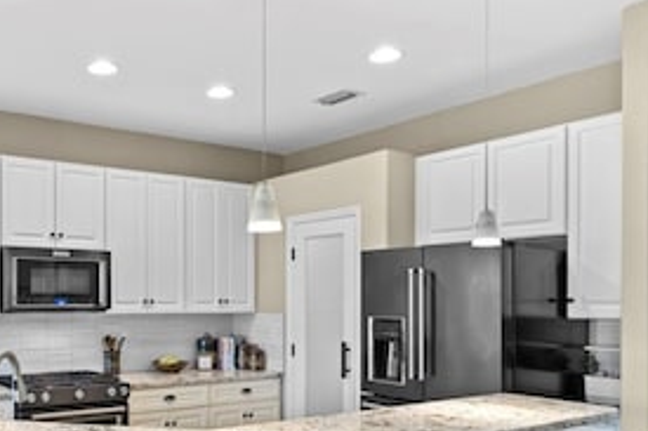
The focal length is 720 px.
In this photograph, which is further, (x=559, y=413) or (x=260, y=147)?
(x=260, y=147)

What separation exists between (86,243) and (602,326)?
3.17 meters

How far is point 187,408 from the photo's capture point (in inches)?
190

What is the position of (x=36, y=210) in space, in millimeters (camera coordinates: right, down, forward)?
(-1876, -44, 4488)

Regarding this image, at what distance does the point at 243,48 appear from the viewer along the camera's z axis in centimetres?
392

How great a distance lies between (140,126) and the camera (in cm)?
530

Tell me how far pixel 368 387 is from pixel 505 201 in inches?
52.8

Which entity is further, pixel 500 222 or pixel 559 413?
pixel 500 222

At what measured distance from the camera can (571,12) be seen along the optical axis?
3833mm

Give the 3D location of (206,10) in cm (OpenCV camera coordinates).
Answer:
(-56, -93, 342)

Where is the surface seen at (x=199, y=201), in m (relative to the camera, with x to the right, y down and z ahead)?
(-0.96, -0.11, 5.48)

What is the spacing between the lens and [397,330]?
431 cm

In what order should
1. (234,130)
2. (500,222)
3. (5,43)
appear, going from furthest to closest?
(234,130) → (500,222) → (5,43)

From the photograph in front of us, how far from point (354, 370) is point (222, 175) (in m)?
2.13

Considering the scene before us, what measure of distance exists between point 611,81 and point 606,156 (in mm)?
653

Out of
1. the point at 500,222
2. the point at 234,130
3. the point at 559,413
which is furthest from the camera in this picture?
the point at 234,130

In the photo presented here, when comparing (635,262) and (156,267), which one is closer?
(635,262)

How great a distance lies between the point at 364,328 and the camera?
15.0ft

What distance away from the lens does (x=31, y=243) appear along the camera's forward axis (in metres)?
4.45

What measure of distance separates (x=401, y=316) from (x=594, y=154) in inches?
49.8

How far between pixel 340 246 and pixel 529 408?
2.52m

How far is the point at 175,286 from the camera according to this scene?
17.2 ft

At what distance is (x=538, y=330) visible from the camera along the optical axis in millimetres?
4209
